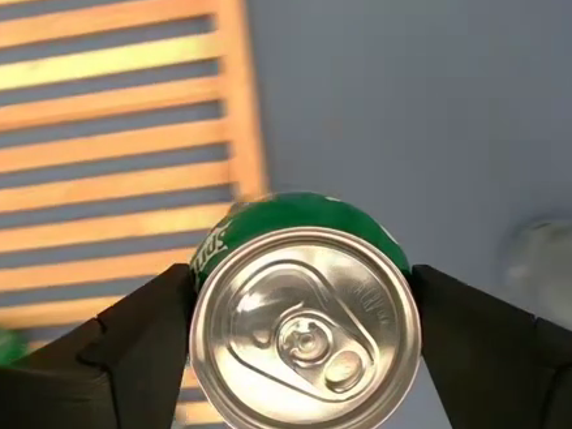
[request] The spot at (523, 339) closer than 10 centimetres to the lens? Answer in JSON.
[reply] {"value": true}
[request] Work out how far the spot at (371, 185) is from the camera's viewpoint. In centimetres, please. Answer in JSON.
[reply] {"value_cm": 28.1}
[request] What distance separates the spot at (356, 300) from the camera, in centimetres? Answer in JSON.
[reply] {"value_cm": 9.3}
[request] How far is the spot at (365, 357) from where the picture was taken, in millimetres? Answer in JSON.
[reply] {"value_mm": 94}
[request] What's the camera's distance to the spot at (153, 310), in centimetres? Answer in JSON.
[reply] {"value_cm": 7.7}
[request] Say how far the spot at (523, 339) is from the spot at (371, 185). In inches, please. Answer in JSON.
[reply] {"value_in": 8.5}
